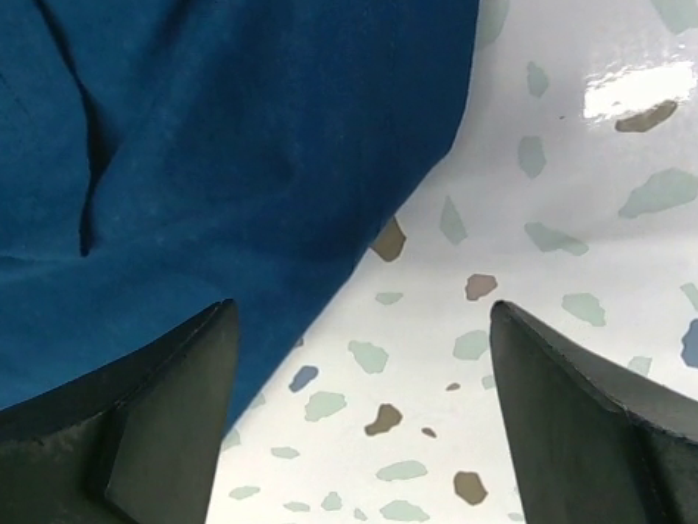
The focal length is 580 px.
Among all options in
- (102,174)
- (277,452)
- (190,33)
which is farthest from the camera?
(277,452)

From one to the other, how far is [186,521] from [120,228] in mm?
99

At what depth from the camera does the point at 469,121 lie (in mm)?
146

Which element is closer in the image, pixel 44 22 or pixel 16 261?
pixel 44 22

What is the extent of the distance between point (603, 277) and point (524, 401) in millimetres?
66

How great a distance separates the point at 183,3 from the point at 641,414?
0.435 ft

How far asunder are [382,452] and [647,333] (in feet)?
0.351

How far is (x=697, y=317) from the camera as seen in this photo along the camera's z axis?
0.165 metres

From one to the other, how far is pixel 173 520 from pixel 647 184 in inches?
5.22

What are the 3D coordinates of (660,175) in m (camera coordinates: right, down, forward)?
(0.080, -0.022, 0.144)

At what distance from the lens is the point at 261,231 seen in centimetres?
17.3

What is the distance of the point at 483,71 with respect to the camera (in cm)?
13.8

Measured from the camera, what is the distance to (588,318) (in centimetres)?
17.2

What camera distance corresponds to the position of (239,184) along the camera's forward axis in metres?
0.166

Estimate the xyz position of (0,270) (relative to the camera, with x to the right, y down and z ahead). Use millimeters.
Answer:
(-113, 3, 190)

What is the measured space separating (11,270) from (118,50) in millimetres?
85

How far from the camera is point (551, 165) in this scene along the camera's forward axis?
0.148 metres

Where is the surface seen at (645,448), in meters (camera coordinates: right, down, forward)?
(0.034, 0.021, 0.065)

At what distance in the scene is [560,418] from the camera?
95 mm

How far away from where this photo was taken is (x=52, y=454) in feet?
0.209

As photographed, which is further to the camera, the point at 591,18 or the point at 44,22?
the point at 44,22

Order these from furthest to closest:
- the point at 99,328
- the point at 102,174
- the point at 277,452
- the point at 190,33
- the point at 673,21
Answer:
1. the point at 277,452
2. the point at 99,328
3. the point at 102,174
4. the point at 190,33
5. the point at 673,21

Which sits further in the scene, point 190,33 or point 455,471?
point 455,471
